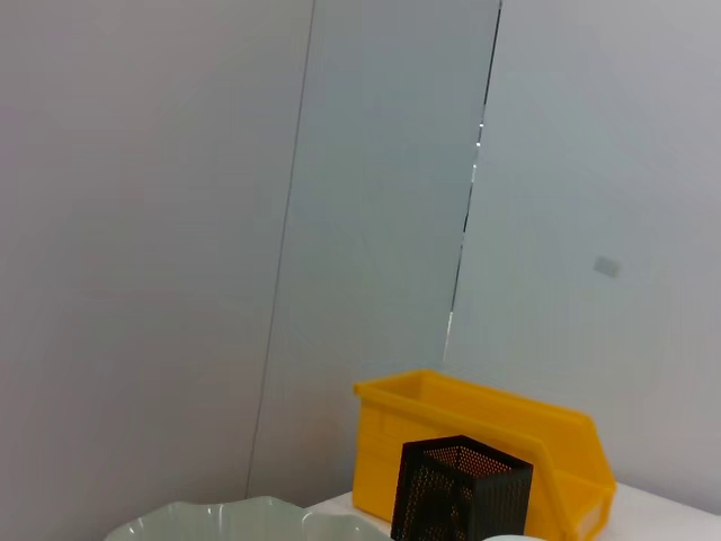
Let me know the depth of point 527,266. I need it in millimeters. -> About 930mm.
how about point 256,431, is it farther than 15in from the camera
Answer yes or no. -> Yes.
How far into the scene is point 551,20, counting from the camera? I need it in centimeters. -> About 91cm.
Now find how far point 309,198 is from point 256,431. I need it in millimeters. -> About 227mm.
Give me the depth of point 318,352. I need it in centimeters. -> About 71cm.
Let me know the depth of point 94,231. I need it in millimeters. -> About 472mm.
